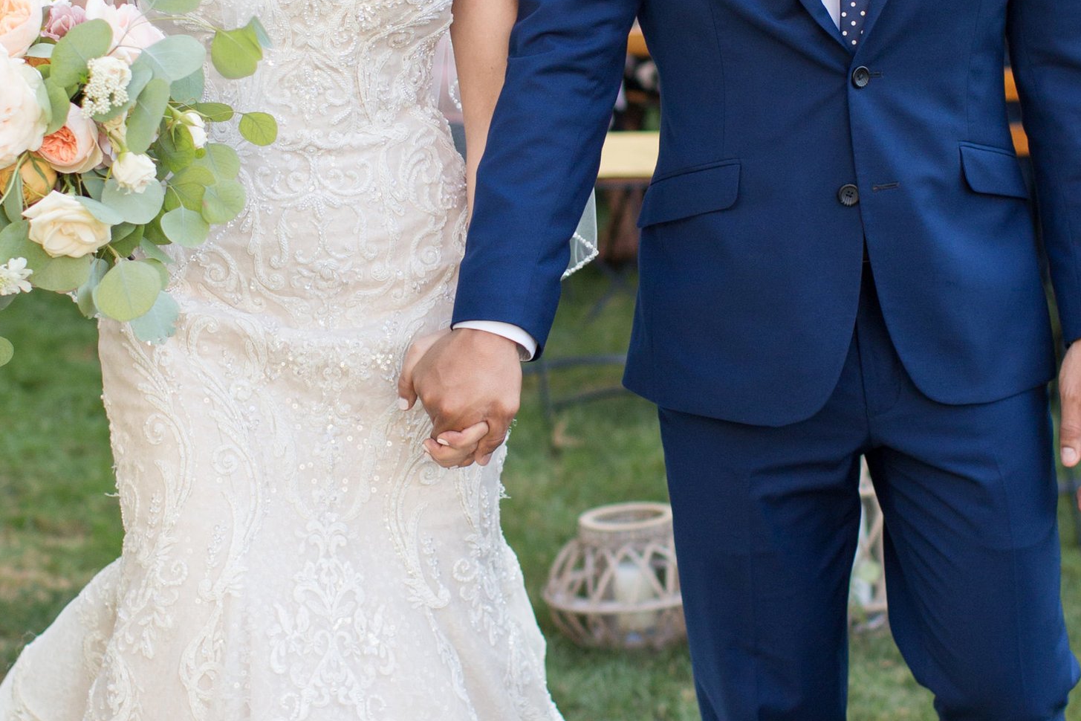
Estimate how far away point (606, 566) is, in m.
4.941
